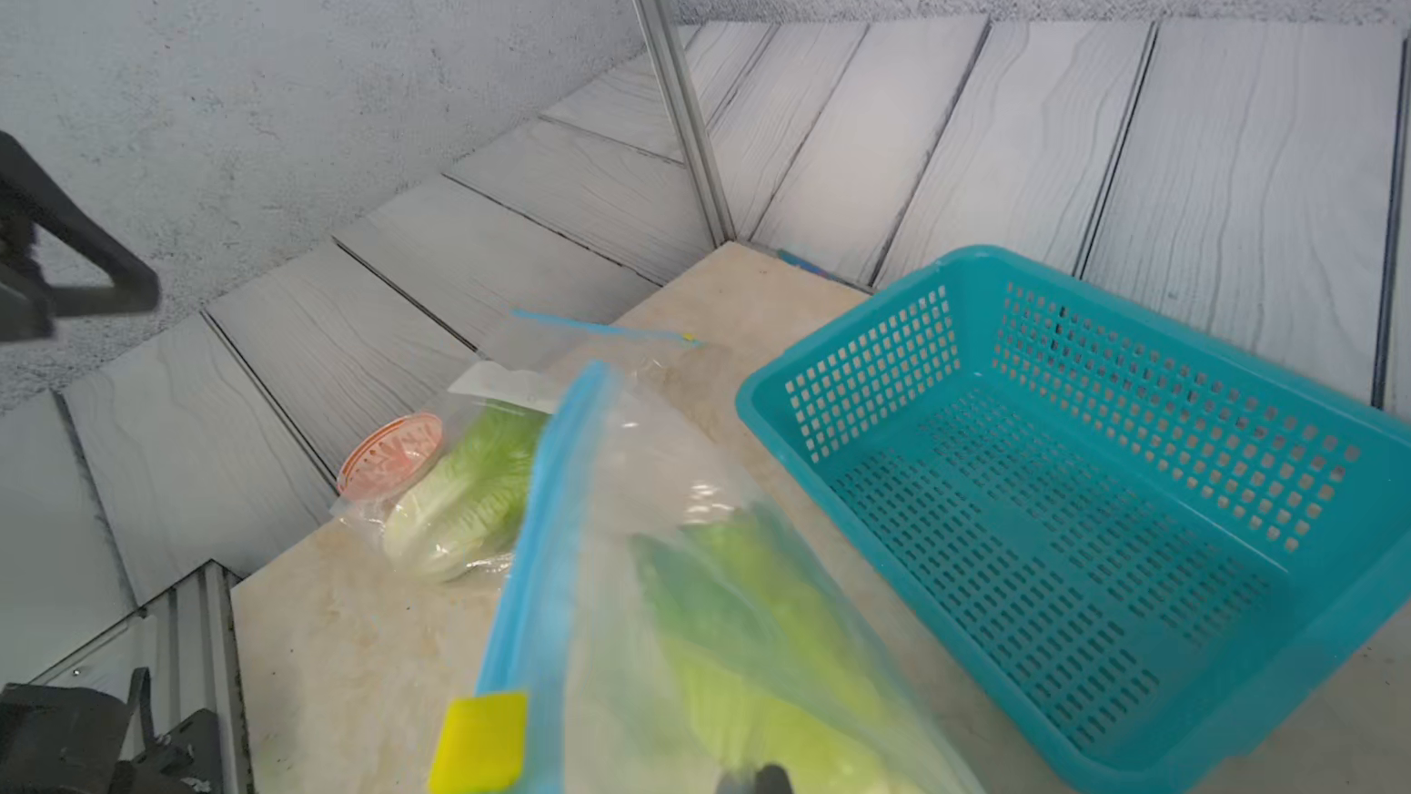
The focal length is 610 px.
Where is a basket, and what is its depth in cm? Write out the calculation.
Position in the image: (1143, 522)
Edge pixels: (943, 258), (1320, 681)
Size in the image = √((1320 − 943)² + (681 − 258)²) = 567 px
Actual size ≈ 34.7 cm
Distance from the camera = focal length × actual size / size in the image = 610 × 34.7 / 567 = 37.3 cm
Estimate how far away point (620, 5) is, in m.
0.68
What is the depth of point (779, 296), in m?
0.71
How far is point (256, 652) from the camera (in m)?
0.55
